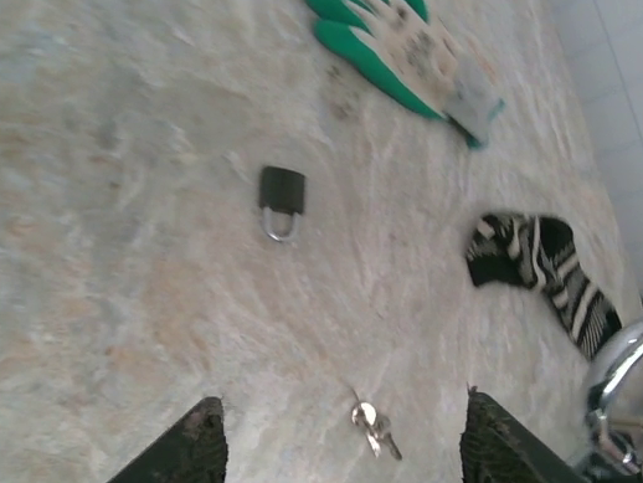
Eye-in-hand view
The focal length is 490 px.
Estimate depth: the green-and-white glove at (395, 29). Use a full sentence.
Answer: From the viewpoint of this photo, the green-and-white glove at (395, 29) is 41.5cm away.
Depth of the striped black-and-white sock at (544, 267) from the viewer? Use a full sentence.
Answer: The picture puts the striped black-and-white sock at (544, 267) at a depth of 46.8cm.
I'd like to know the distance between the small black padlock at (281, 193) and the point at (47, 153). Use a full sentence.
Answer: The actual distance between the small black padlock at (281, 193) and the point at (47, 153) is close to 13.7cm.
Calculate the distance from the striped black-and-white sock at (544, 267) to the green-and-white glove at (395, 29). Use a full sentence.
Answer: The 3D distance between the striped black-and-white sock at (544, 267) and the green-and-white glove at (395, 29) comes to 26.3cm.
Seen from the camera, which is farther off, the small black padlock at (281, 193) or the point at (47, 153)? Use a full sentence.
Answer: In this photo, of the small black padlock at (281, 193) and the point at (47, 153), the more distant one is the small black padlock at (281, 193).
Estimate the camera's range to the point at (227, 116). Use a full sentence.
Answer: The camera sees the point at (227, 116) at a depth of 33.4cm.
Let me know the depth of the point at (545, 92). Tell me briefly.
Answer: Measured from the camera, the point at (545, 92) is 56.8cm away.
